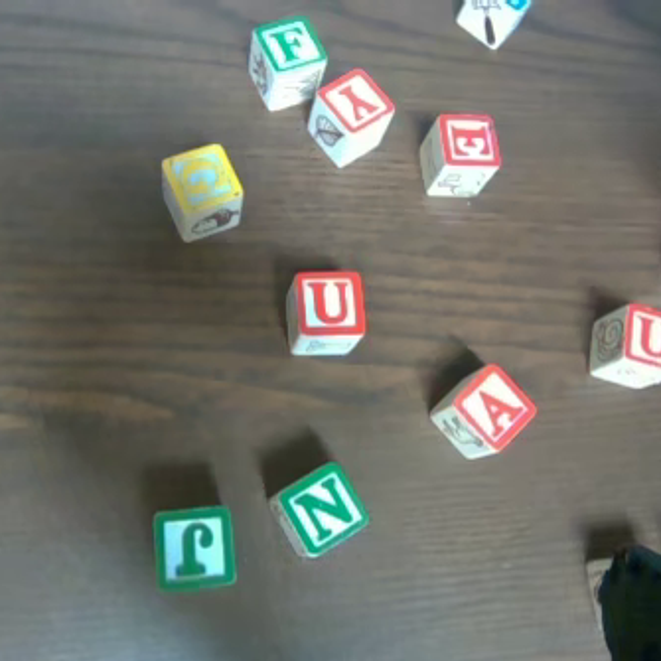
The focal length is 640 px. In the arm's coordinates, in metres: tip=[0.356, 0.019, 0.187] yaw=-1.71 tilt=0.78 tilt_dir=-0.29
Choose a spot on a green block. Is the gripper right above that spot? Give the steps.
Green block: at (192, 531)
Spot straight below the gripper: (217, 571)
Gap right in the image ≈ -0.010 m
Gap up in the image ≈ 0.016 m
Image right, in the arm's axes = (cos(yaw), sin(yaw)) = (cos(-1.71), sin(-1.71)) = (-0.139, -0.990)
Image up, in the arm's axes = (-sin(yaw), cos(yaw)) = (0.990, -0.139)
Move = gap right · image right + gap up · image up = -0.010 · (-0.139, -0.990) + 0.016 · (0.990, -0.139) = (0.017, 0.008) m
Target = tip + move = (0.356, 0.019) + (0.017, 0.008) = (0.373, 0.027) m
Distance to move = √(0.017² + 0.008²) = 0.019 m
Lined up (within 0.02 m)? 0.019 < 0.02, so yes
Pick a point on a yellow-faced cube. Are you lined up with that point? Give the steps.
Yellow-faced cube: at (202, 180)
Spot straight below the gripper: (217, 571)
Gap right in the image ≈ -0.015 m
Gap up in the image ≈ 0.172 m
Image right, in the arm's axes = (cos(yaw), sin(yaw)) = (cos(-1.71), sin(-1.71)) = (-0.139, -0.990)
Image up, in the arm's axes = (-sin(yaw), cos(yaw)) = (0.990, -0.139)
Move = gap right · image right + gap up · image up = -0.015 · (-0.139, -0.990) + 0.172 · (0.990, -0.139) = (0.172, -0.009) m
Target = tip + move = (0.356, 0.019) + (0.172, -0.009) = (0.528, 0.010) m
Distance to move = √(0.172² + (-0.009)²) = 0.172 m
Lined up (within 0.02 m)? 0.172 ≥ 0.02, so no
